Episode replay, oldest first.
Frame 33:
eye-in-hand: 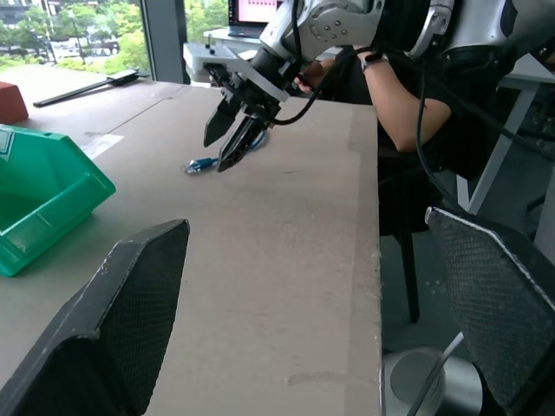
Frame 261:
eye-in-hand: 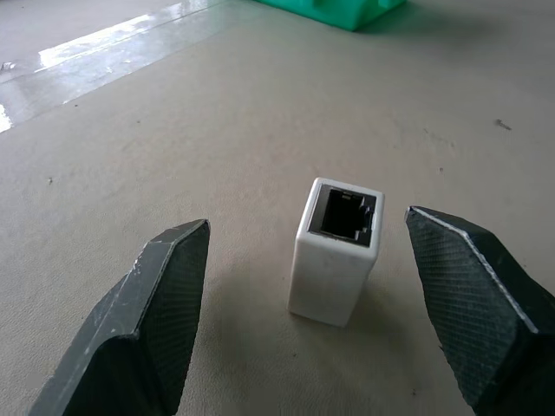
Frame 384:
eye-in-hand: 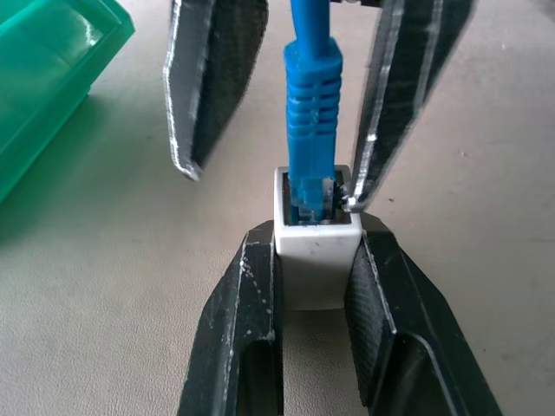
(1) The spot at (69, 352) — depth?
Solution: about 3.4 in
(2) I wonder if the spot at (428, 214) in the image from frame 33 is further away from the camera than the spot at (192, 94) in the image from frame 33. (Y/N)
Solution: N
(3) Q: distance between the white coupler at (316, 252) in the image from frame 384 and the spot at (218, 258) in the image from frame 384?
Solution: about 1.5 in
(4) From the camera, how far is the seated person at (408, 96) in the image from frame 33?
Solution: about 26.6 in
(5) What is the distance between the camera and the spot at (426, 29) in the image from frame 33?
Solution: about 11.8 in
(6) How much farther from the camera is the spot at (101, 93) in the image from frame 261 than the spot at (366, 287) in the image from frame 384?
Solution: 4.5 in
